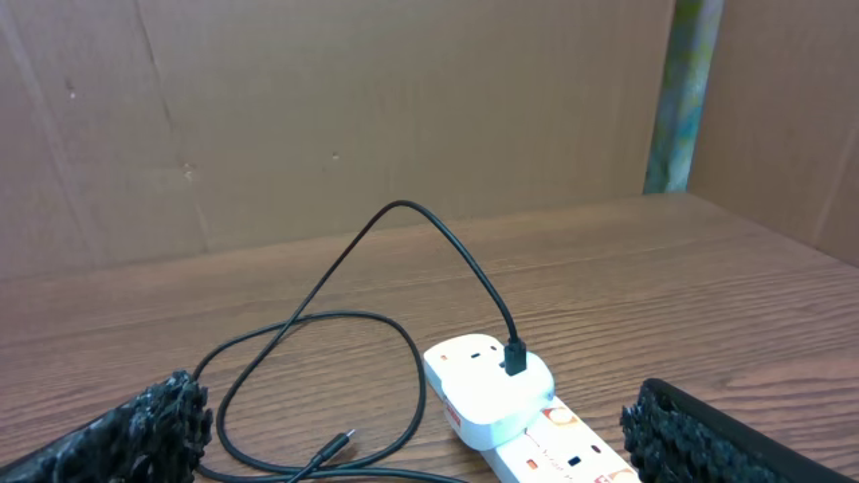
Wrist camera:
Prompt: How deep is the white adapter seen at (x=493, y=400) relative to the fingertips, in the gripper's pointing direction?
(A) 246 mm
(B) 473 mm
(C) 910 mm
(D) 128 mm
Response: (D) 128 mm

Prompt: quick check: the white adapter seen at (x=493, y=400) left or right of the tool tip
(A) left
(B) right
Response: (B) right

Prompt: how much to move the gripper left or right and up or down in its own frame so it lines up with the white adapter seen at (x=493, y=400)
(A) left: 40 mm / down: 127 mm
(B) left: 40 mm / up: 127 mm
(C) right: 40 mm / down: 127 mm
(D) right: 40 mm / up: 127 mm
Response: (C) right: 40 mm / down: 127 mm

